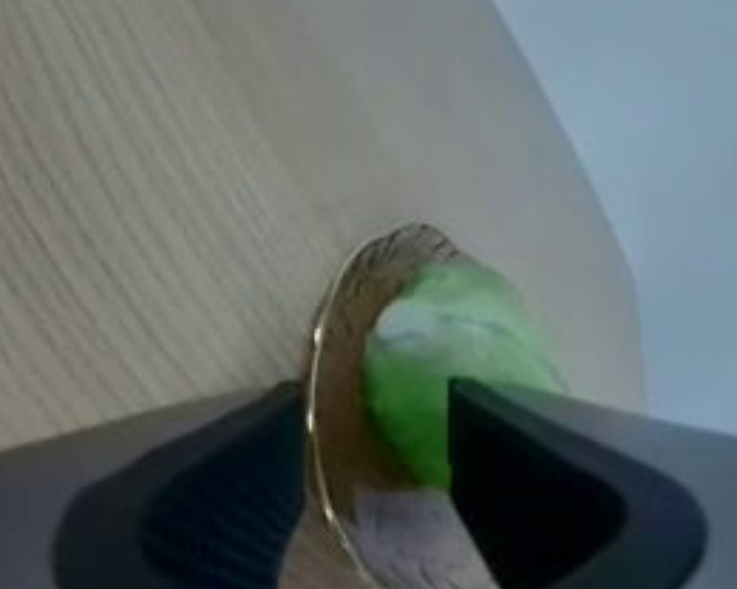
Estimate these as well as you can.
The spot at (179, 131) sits 5 inches from the camera.
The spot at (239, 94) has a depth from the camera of 6 inches.
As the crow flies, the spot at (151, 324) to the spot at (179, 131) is 3 inches.
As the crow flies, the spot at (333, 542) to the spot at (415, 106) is 10 inches.
